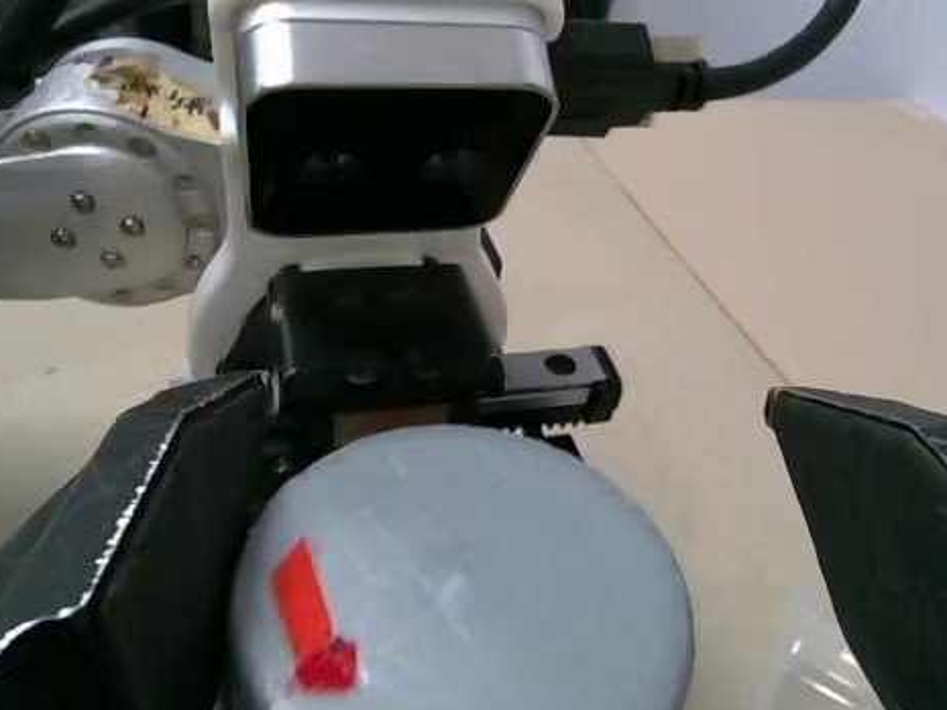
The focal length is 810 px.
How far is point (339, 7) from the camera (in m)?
0.100
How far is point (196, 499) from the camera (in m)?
0.073
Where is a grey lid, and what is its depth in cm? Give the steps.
Location: (508, 599)
Edges: (252, 538), (692, 665)
Span in the image = sqrt((692 - 252)^2 + (665 - 538)^2) = 458 px
Actual span ≈ 4.6 cm
Depth = focal length * actual span / span in the image = 810 * 4.6 / 458 = 8.1 cm
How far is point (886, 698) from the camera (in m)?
0.079
